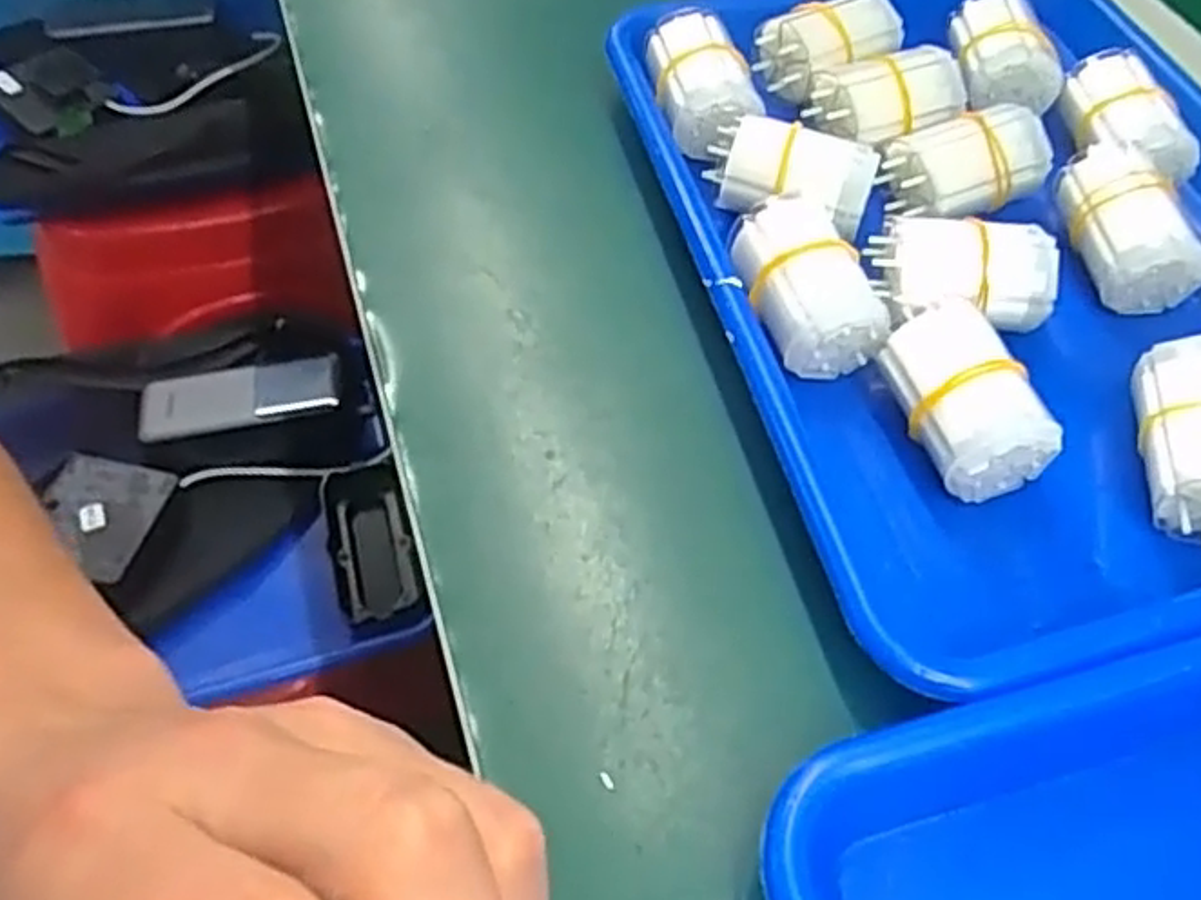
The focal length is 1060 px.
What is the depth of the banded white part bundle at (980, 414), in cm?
34.7
